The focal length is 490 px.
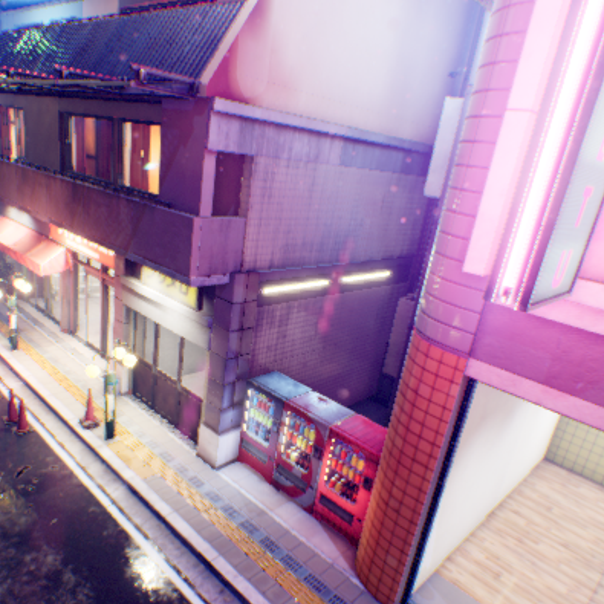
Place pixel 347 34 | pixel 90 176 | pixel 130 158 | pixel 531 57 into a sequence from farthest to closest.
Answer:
pixel 90 176 → pixel 130 158 → pixel 347 34 → pixel 531 57

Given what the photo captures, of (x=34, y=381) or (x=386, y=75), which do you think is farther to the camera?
(x=34, y=381)

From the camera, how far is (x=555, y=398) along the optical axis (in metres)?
5.80

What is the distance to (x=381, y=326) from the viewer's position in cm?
1436

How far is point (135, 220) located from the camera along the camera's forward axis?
9.64m

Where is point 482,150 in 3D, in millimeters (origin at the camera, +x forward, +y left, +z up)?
(6084, -2098, 1744)

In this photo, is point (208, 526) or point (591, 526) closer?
point (208, 526)

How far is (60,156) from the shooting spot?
14.4 meters

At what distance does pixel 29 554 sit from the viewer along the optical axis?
7667mm

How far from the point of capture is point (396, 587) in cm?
747

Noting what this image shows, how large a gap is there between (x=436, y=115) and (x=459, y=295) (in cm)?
829

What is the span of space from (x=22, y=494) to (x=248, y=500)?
4438 millimetres

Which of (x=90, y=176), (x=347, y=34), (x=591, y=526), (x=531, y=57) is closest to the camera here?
(x=531, y=57)

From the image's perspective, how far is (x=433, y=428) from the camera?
6796mm

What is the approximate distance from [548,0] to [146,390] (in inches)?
432

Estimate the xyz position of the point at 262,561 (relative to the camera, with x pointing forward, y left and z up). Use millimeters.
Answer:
(8121, 702, -4544)

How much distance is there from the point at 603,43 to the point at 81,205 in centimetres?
1020

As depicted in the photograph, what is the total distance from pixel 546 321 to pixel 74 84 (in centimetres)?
804

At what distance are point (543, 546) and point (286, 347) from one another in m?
6.67

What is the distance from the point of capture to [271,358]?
11.0 metres

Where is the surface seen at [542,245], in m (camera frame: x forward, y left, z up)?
(4.14, -1.92, 0.43)

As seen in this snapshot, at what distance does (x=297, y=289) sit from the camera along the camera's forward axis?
1094 cm

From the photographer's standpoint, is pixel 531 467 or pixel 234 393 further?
pixel 531 467
